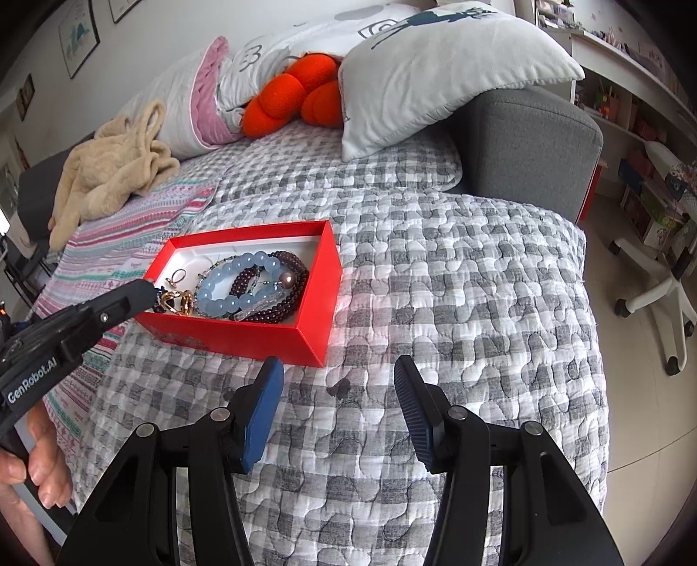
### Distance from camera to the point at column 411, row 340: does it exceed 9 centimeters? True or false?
True.

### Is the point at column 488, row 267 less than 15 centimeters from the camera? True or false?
False.

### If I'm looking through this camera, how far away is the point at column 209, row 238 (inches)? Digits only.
9.0

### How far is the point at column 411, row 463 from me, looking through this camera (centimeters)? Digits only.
13.2

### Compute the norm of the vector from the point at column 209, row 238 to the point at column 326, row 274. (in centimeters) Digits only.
12.7

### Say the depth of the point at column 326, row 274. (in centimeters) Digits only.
19.0

